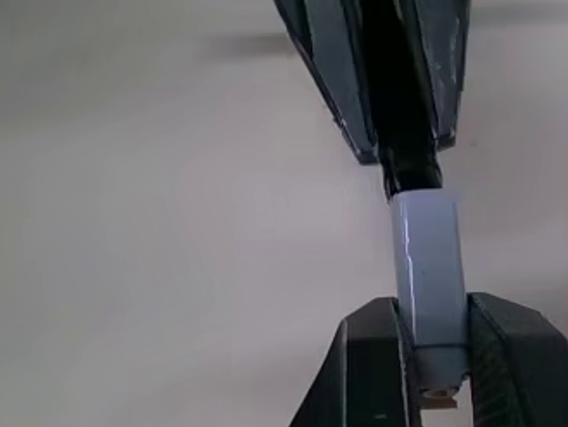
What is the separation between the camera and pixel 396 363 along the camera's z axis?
0.074 metres

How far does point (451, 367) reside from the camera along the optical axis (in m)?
0.091

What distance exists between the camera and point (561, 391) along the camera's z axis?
66 millimetres

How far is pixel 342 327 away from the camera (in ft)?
0.280

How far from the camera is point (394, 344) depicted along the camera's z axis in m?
0.078

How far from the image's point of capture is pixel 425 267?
0.313 ft

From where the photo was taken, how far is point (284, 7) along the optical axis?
0.400ft

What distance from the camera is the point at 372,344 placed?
0.078m

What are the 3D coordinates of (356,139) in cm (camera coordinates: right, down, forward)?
(1.2, -1.2, 11.3)

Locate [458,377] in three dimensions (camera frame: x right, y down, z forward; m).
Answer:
(0.024, 0.022, 0.090)

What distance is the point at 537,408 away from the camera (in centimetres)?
6.4

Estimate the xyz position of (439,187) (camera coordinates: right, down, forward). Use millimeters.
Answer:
(25, -4, 109)
